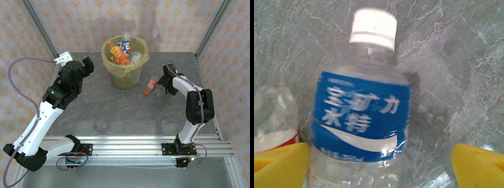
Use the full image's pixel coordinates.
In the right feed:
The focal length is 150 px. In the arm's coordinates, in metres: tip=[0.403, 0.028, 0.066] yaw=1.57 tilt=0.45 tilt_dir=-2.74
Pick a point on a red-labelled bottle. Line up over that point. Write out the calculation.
Red-labelled bottle: pixel (273, 125)
Going straight down, the gripper lands at: (381, 150)
Gap right in the picture ≈ -0.084 m
Gap up in the picture ≈ 0.010 m
Picture right, in the arm's axes = (cos(yaw), sin(yaw)) = (cos(1.57), sin(1.57)) = (0.001, 1.000)
Picture up, in the arm's axes = (-sin(yaw), cos(yaw)) = (-1.000, 0.001)
Move = gap right × picture right + gap up × picture up = -0.084 × (0.001, 1.000) + 0.010 × (-1.000, 0.001) = (-0.010, -0.084) m
New position = tip + move = (0.403, 0.028) + (-0.010, -0.084) = (0.393, -0.056) m
Length of the move = √((-0.010)² + (-0.084)²) = 0.085 m
Lined up before moving (within 0.02 m)? 0.085 ≥ 0.02, so no
